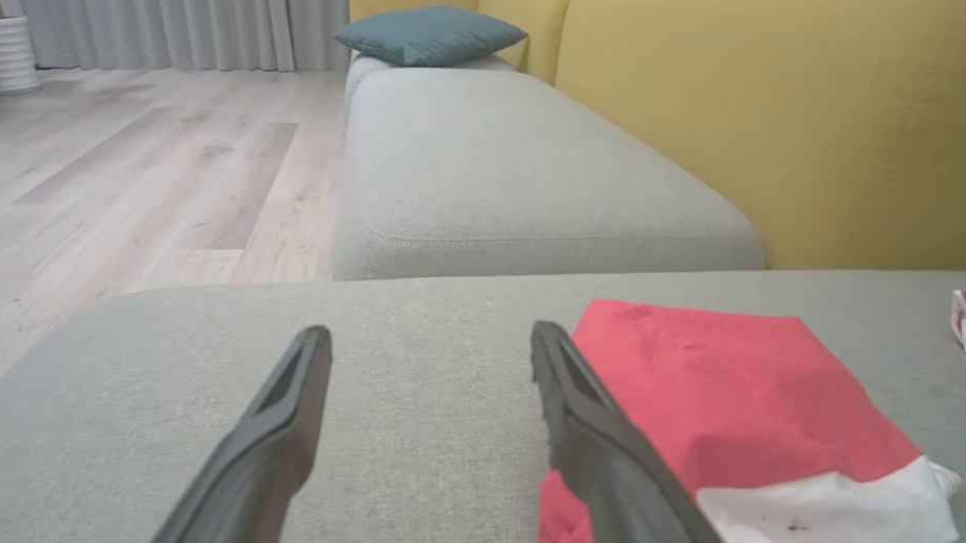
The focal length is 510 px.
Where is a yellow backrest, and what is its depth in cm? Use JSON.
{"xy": [851, 76], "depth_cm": 57.6}
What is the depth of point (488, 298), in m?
0.42
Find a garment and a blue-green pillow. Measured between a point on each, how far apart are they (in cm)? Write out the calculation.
Garment: pixel (819, 490), depth ≈ 17.8 cm
Blue-green pillow: pixel (430, 36), depth ≈ 154.3 cm
Offset across the image ≈ 87.0 cm
Depth offset = 154.3 - 17.8 = 136.5 cm
Straight-line distance = sqrt(offset across the image^2 + depth offset^2) = sqrt(87.0^2 + 136.5^2) = 161.9 cm
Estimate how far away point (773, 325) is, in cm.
26.0
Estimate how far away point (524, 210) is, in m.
0.64
